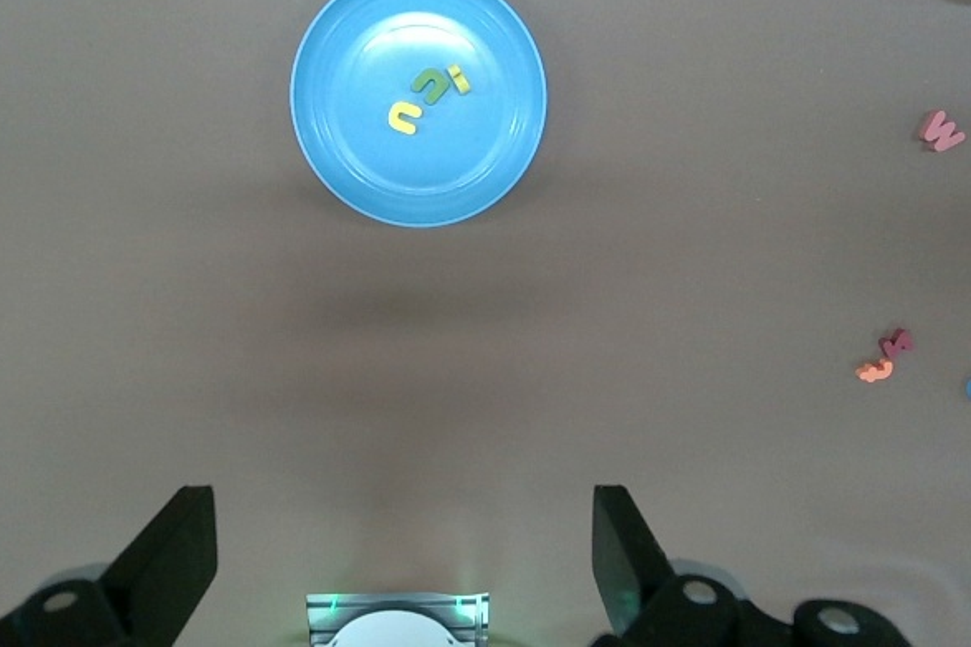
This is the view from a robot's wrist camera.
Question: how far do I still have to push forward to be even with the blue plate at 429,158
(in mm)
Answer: 371 mm

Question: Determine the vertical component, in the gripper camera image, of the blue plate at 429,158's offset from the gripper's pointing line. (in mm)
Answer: 111 mm up

